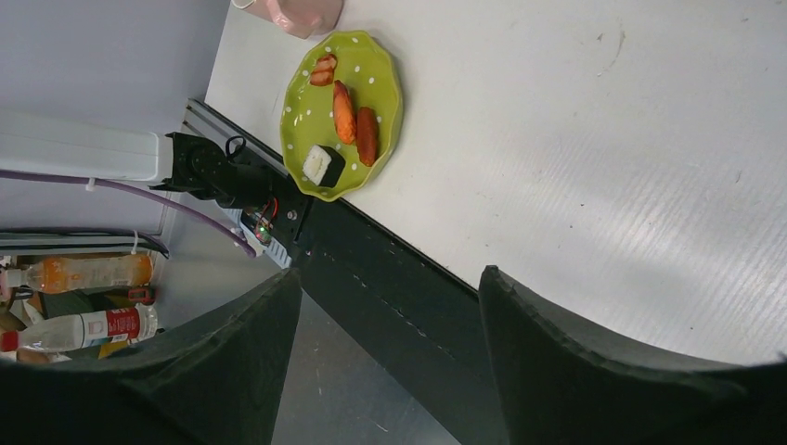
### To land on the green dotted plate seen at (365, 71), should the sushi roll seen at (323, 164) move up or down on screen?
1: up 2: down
1

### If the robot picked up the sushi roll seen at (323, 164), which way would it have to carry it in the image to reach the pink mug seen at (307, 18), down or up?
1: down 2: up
2

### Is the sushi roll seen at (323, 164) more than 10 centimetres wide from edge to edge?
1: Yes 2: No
2

